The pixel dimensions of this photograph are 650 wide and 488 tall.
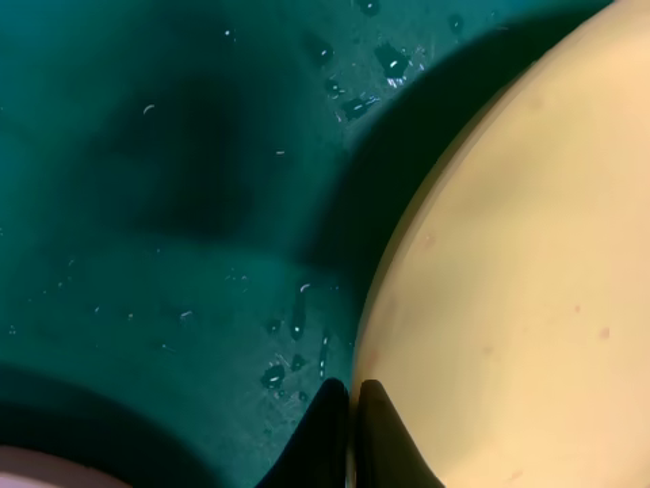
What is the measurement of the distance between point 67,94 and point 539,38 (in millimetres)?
116

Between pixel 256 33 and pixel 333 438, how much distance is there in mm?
89

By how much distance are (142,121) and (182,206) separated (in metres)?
0.022

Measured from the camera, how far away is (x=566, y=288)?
0.119m

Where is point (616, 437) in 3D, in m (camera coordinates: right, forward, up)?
(0.096, 0.138, -0.064)

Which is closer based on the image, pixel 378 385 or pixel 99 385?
pixel 378 385

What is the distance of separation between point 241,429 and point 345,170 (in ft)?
0.276

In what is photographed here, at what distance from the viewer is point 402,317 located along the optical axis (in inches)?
4.29

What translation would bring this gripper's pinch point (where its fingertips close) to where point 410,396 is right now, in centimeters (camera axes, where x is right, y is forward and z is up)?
(1.8, 1.9, -0.6)

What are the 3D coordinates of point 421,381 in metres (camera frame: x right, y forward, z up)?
(0.025, 0.113, -0.036)

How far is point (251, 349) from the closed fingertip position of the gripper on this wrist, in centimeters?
4.2

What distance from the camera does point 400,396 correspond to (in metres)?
0.112

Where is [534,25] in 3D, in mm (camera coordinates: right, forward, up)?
(53, 108, 56)

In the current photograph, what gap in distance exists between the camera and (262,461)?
140mm

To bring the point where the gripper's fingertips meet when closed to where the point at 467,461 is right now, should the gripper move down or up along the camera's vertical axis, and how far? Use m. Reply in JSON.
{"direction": "down", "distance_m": 0.029}

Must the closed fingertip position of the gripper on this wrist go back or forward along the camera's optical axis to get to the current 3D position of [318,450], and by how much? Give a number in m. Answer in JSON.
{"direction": "back", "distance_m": 0.031}

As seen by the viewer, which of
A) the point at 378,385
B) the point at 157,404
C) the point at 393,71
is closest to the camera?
the point at 378,385

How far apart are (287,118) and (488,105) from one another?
0.167 feet

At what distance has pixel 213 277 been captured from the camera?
4.73 inches

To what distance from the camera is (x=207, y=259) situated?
0.389 feet

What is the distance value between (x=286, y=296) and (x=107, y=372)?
0.177 feet

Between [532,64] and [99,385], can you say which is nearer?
[532,64]

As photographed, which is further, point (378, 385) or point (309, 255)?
point (309, 255)

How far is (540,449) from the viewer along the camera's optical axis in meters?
0.131

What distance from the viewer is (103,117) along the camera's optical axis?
0.348 feet

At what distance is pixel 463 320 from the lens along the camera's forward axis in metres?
0.114

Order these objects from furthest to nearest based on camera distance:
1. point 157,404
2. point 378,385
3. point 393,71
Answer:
point 157,404 > point 393,71 > point 378,385
